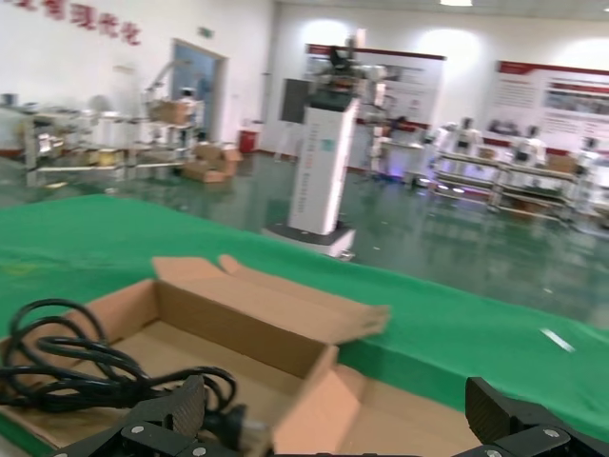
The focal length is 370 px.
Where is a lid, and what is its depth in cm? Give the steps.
Pixel: (330, 319)
Edge pixels: (153, 260), (379, 332)
Apparent span = √((379 − 153)² + (332 − 260)²) = 237 px
Real span ≈ 31.0 cm
Depth = focal length × real span ÷ apparent span = 370 × 31.0 ÷ 237 = 48.4 cm
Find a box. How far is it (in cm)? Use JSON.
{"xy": [269, 328], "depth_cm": 41.2}
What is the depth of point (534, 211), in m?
5.708
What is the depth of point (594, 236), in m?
5.119
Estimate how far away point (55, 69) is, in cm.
430.1
